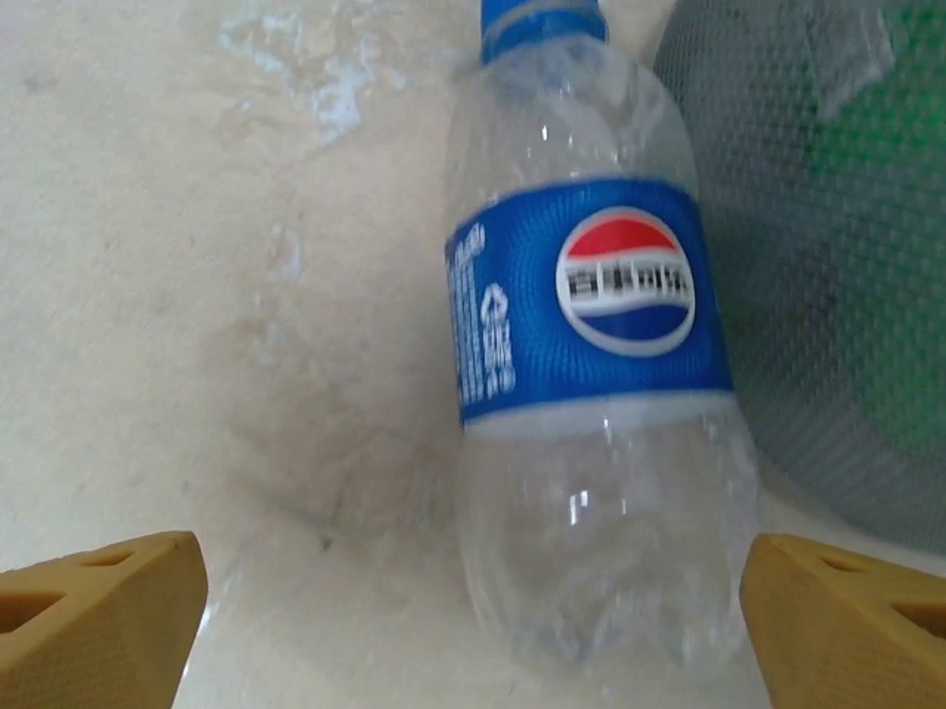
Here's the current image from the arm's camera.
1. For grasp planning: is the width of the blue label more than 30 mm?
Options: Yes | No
Yes
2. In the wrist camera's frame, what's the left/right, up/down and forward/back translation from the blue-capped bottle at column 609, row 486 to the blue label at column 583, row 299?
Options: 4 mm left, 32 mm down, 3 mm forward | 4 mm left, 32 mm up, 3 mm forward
4 mm left, 32 mm up, 3 mm forward
